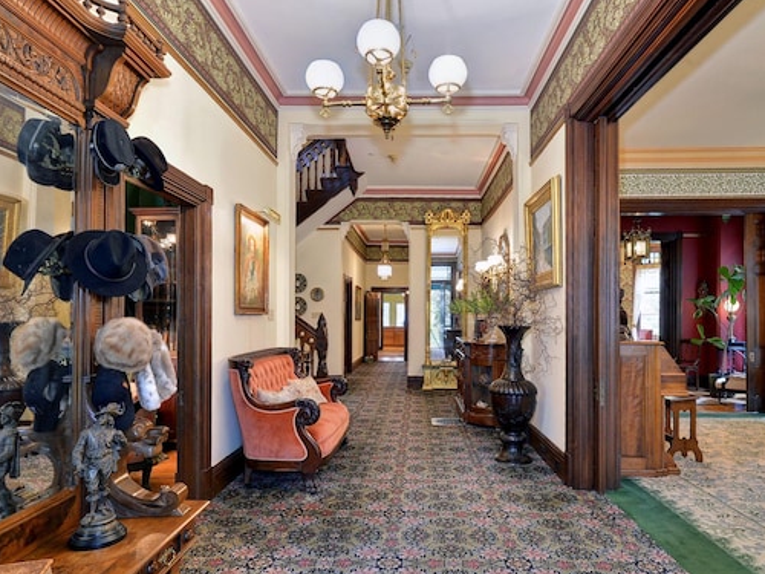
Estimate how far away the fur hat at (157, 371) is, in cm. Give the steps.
Opposite edges: (152, 329), (152, 412)
Real size ≈ 32.4 cm
Size in pixels = 412 − 329 = 83 px
Focal length ≈ 460 px
Depth = focal length × real size / size in pixels = 460 × 32.4 / 83 = 179.6 cm
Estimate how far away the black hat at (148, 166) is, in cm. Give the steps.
Opposite edges: (146, 137), (156, 191)
Real size ≈ 24.1 cm
Size in pixels = √((156 − 146)² + (191 − 137)²) = 55 px
Depth = focal length × real size / size in pixels = 460 × 24.1 / 55 = 201.6 cm
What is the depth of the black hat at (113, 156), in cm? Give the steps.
Opposite edges: (103, 118), (115, 185)
Real size ≈ 26.9 cm
Size in pixels = √((115 − 103)² + (185 − 118)²) = 68 px
Depth = focal length × real size / size in pixels = 460 × 26.9 / 68 = 182.0 cm
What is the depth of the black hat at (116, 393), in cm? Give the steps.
Opposite edges: (116, 370), (116, 428)
Real size ≈ 22.2 cm
Size in pixels = 428 − 370 = 58 px
Depth = focal length × real size / size in pixels = 460 × 22.2 / 58 = 176.1 cm
